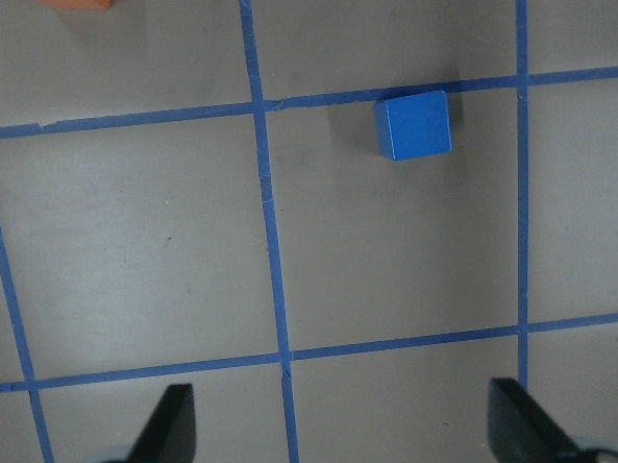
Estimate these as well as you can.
distance from camera to the blue block = 386 mm
Gripper-view vertical move to the blue block = up
side shift to align with the blue block = right: 73 mm
